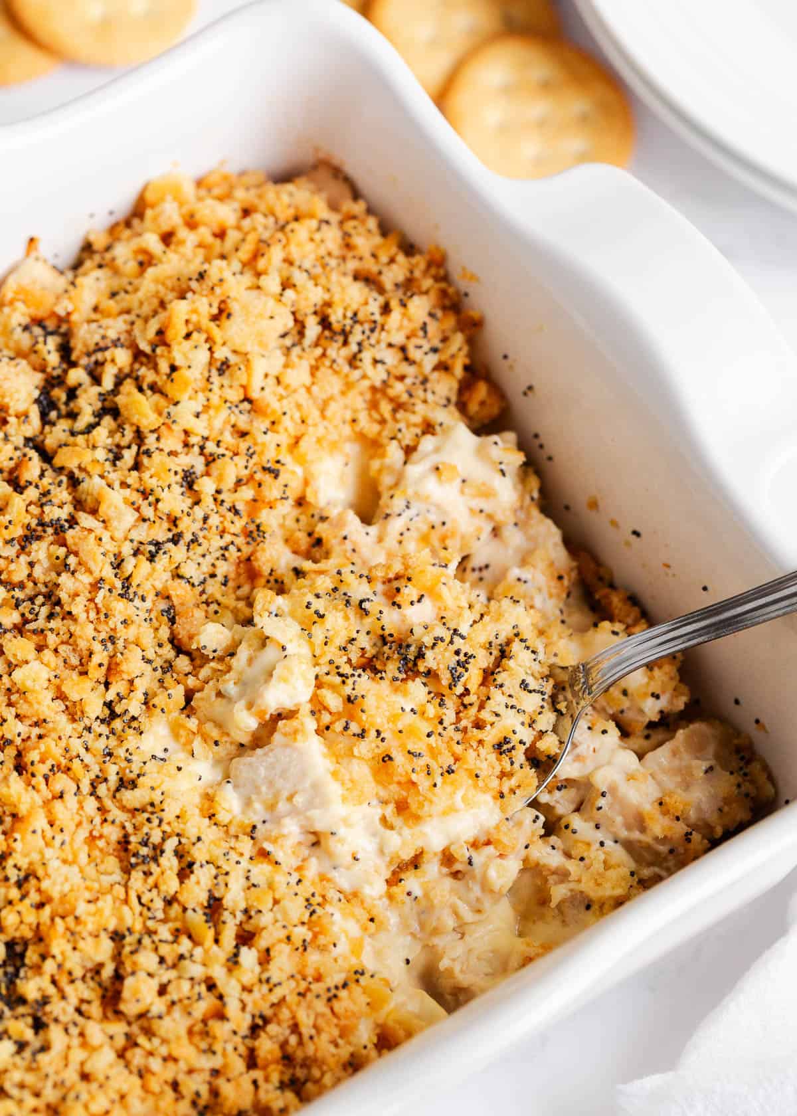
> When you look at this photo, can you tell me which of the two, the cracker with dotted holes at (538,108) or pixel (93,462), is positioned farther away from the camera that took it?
The cracker with dotted holes at (538,108).
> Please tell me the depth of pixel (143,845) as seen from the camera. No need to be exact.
Around 31 centimeters.
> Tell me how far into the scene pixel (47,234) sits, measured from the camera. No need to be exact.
Around 36 centimeters.
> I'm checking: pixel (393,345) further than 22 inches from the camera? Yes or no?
No.
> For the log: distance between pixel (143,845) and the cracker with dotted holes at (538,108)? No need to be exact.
Around 21 centimeters.
